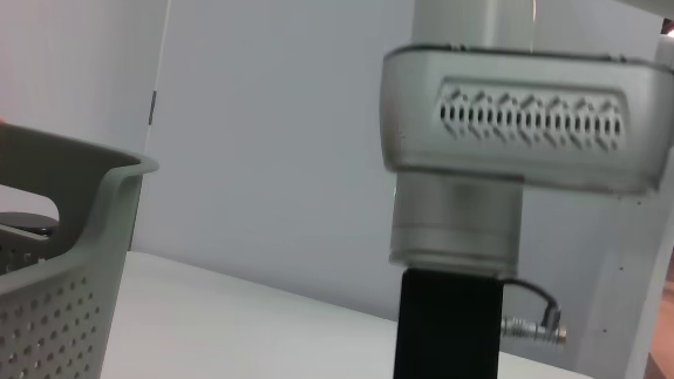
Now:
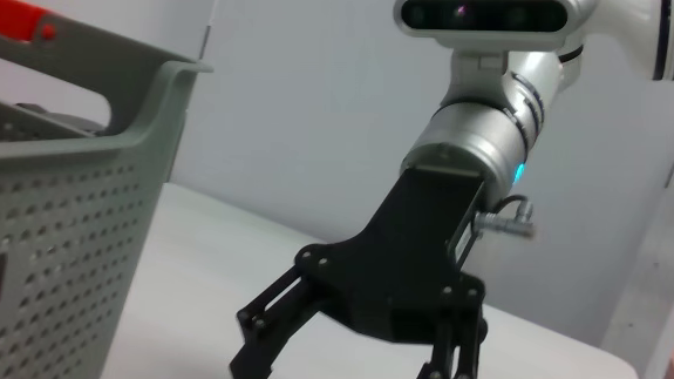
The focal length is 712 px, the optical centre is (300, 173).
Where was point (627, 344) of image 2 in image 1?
[604, 348]
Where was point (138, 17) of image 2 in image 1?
[83, 93]
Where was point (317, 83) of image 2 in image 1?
[269, 137]
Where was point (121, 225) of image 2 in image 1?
[79, 337]
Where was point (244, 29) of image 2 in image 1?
[191, 91]
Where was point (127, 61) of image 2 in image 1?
[71, 161]
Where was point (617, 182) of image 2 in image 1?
[571, 200]
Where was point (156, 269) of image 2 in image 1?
[125, 351]
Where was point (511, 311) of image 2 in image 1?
hidden
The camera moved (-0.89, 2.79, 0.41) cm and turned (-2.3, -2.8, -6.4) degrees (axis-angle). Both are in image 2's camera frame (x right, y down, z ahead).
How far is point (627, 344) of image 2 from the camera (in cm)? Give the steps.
Match in image 1: (604, 348)
Lens distortion: small
Corrected for the turn = (604, 348) rotated by (2.3, 2.8, 6.4) degrees = (622, 356)
Shift in y = 356 − 344 = 12 px
Pixels from centre = 356 − 173 = 183 px
Depth = (focal length × move down − pixels from centre × move ahead) / shift = (712 × 2.79 − 183 × 0.41) / 12 = (1986.48 − 75.03) / 12 = 1911.45 / 12 = 159.3 cm
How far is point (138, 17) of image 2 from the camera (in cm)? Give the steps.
Match in image 1: (83, 93)
Lens distortion: small
Corrected for the turn = (83, 93) rotated by (2.3, 2.8, 6.4) degrees = (131, 44)
Shift in y = 44 − 17 = 27 px
Pixels from centre = 44 − 173 = -129 px
Depth = (focal length × move down − pixels from centre × move ahead) / shift = (712 × 2.79 − (-129) × 0.41) / 27 = (1986.48 − (-52.89)) / 27 = 2039.37 / 27 = 75.5 cm
